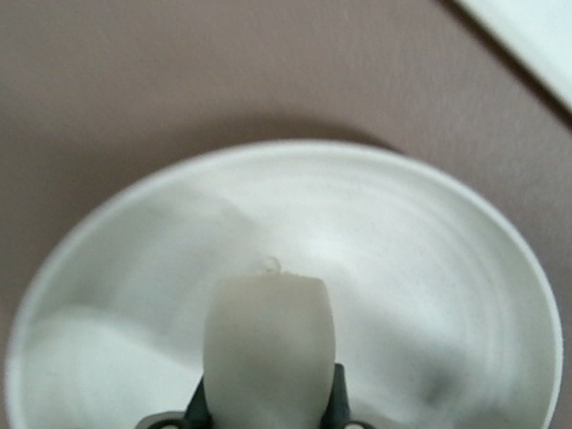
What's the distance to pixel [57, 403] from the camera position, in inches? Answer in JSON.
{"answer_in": 6.6}
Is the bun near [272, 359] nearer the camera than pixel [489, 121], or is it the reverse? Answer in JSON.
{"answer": "bun near [272, 359]"}
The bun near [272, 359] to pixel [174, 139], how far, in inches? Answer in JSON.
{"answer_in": 3.3}
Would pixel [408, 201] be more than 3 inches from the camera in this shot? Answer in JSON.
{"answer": true}
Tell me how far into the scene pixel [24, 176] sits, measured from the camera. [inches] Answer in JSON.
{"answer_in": 6.8}
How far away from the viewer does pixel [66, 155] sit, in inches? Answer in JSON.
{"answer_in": 6.7}
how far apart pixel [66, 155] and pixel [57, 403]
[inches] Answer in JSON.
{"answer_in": 3.2}
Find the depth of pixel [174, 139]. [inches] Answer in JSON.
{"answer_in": 6.8}
